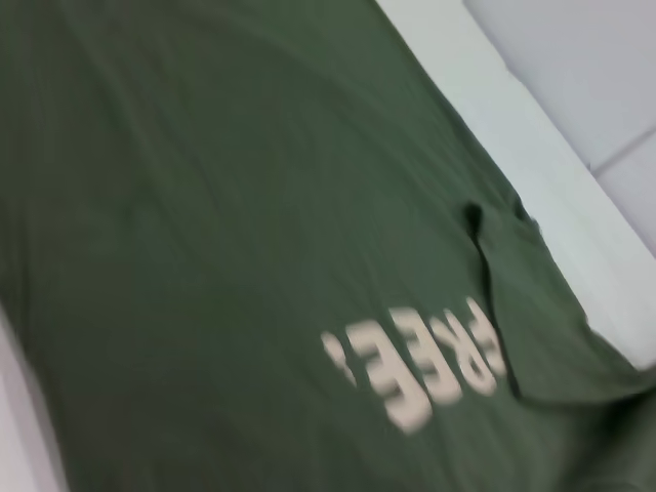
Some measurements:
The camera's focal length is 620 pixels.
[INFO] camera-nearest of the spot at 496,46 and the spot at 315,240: The spot at 315,240.
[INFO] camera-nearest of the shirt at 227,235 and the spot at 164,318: The spot at 164,318.
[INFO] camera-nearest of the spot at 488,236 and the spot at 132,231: The spot at 132,231.
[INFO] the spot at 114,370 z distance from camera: 23 centimetres.
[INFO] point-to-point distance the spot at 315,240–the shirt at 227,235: 6 centimetres.
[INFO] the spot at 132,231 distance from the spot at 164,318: 4 centimetres.
